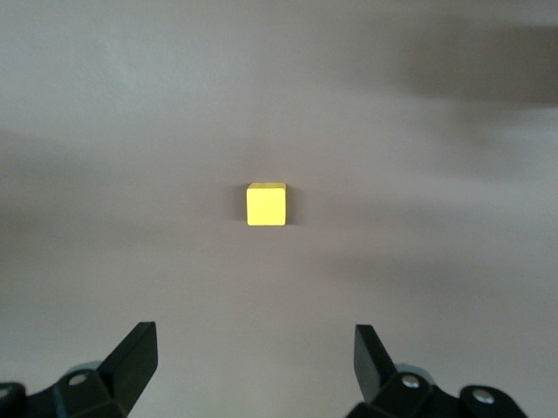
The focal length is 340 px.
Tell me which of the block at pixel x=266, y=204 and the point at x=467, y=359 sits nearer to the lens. The block at pixel x=266, y=204
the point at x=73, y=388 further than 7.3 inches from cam No
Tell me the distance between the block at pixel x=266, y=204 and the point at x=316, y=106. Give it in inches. ~5.9 inches
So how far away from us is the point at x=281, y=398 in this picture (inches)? ~22.7 inches
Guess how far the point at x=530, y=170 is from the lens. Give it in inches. ~18.3 inches
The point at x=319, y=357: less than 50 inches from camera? Yes
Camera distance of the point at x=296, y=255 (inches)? ~20.1 inches
